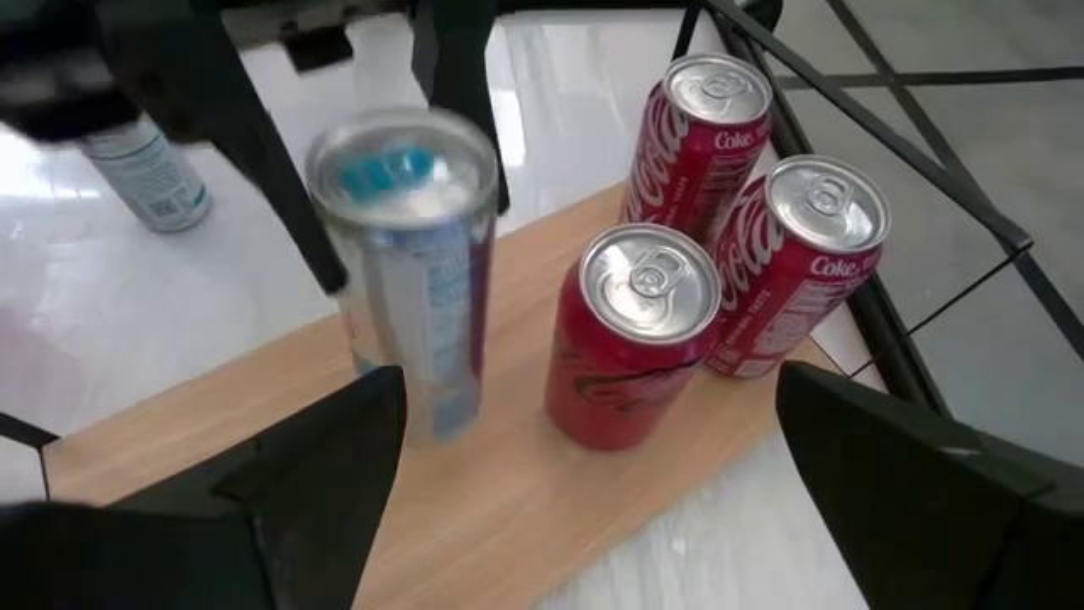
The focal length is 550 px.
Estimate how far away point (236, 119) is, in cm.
14.3
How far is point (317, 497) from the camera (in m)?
0.071
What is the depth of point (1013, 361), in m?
1.352
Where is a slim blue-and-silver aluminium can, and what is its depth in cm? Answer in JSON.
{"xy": [400, 168], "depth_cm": 15.2}
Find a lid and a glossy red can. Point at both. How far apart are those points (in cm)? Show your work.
Lid: pixel (649, 273), depth ~ 21.1 cm
Glossy red can: pixel (705, 126), depth ~ 26.0 cm
Gap across the image ~ 8.2 cm
Depth gap = 26.0 - 21.1 = 4.9 cm
Total distance = sqrt(gap across the image**2 + depth gap**2) = sqrt(8.2**2 + 4.9**2) = 9.6 cm
